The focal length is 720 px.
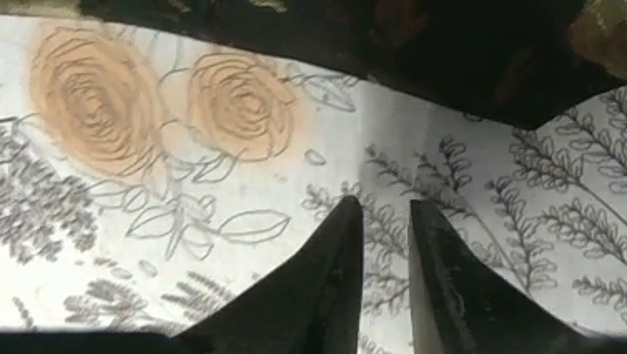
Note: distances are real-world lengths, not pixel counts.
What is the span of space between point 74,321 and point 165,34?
102mm

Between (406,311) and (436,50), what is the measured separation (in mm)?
67

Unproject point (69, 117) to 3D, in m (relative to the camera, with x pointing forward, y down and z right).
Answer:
(0.186, -0.015, -0.061)

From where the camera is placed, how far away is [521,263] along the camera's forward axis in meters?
0.15

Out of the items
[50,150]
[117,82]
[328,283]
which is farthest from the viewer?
[50,150]

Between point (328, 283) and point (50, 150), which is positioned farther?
point (50, 150)

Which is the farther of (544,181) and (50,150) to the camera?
(50,150)

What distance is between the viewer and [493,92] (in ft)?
0.41

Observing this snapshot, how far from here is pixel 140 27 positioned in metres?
0.15

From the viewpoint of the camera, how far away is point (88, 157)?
0.623 feet

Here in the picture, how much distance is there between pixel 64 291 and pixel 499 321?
165 millimetres

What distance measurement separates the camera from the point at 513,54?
120 millimetres

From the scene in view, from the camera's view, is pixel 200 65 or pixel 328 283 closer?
pixel 328 283

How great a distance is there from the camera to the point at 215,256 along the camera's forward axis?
0.18 m

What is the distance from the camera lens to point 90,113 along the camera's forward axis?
7.20 inches

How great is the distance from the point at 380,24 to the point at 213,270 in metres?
0.09

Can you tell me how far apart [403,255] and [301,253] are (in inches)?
2.02

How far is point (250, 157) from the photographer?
166 millimetres

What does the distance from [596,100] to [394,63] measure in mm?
37

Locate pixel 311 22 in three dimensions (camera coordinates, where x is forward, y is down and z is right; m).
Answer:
(0.134, -0.029, 0.000)

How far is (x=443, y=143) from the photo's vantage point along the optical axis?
0.470 feet

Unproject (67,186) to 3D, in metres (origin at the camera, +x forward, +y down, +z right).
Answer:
(0.198, 0.002, -0.064)

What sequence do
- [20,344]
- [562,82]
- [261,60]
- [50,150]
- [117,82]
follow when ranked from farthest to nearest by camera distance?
1. [50,150]
2. [117,82]
3. [261,60]
4. [562,82]
5. [20,344]
